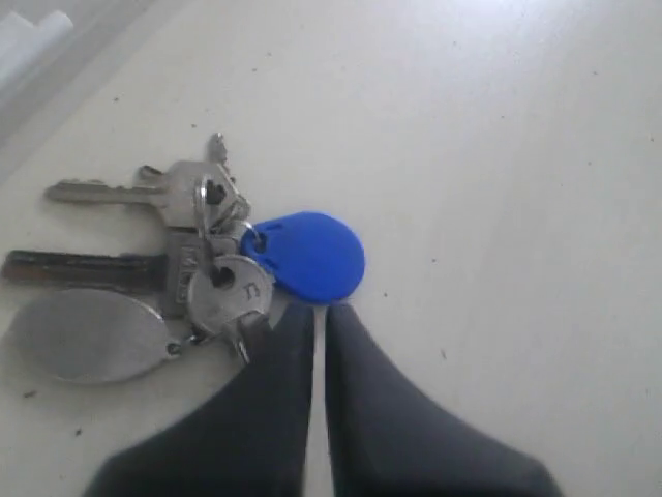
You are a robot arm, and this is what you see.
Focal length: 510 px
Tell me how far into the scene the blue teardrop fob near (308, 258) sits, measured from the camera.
15.6 cm
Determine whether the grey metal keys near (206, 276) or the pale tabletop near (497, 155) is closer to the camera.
the grey metal keys
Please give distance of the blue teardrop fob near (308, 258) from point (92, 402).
7.0 cm
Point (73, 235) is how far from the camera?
14.9 cm
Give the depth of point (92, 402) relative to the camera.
13.3 cm
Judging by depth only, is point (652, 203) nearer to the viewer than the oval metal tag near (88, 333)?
no
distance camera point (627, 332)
17.5 cm
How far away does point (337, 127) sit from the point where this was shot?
18.4 cm
